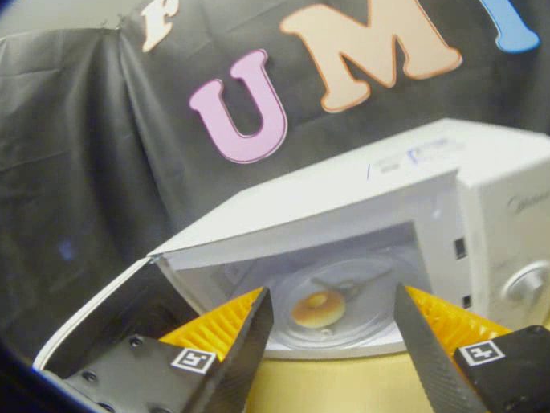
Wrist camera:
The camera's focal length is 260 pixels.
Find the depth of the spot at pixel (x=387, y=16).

38.9 cm

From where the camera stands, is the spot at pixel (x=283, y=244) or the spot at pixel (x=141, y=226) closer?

the spot at pixel (x=283, y=244)

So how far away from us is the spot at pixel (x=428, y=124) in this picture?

47.2 cm

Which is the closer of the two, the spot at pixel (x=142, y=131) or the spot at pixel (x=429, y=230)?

the spot at pixel (x=429, y=230)

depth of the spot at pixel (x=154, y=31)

67.7 cm

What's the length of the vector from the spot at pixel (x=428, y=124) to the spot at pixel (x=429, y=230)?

44.2 cm

